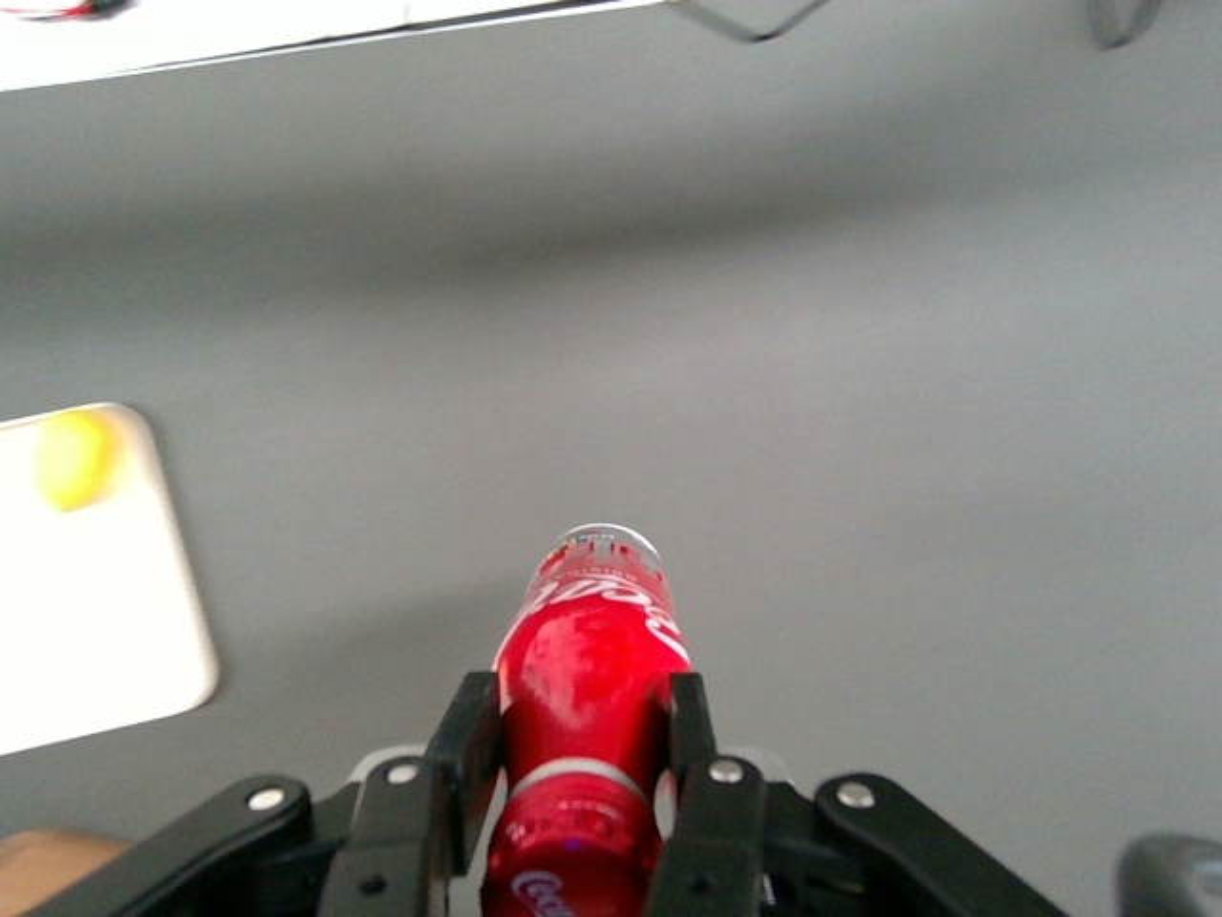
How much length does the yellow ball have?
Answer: 0.077 m
